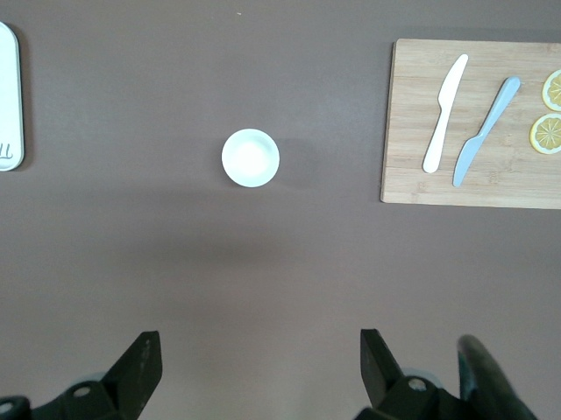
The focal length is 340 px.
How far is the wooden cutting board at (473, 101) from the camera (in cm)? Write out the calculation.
Actual span ≈ 23.6 cm
Opposite edges: (470, 205), (476, 41)
Apparent span = √((476 - 470)² + (205 - 41)²) = 164 px
Distance from the camera = focal length × actual span / apparent span = 340 × 23.6 / 164 = 48.9 cm
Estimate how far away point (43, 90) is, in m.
0.514
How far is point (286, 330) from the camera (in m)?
0.575
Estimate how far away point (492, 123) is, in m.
0.494
